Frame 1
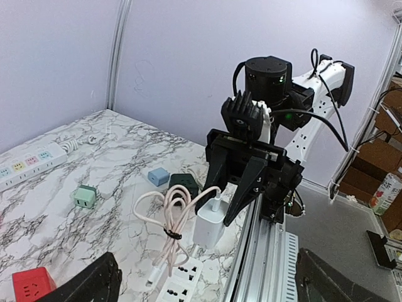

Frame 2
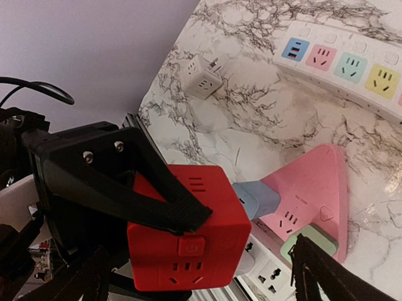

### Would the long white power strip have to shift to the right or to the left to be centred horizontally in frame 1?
Right.

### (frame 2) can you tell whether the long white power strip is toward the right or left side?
Right.

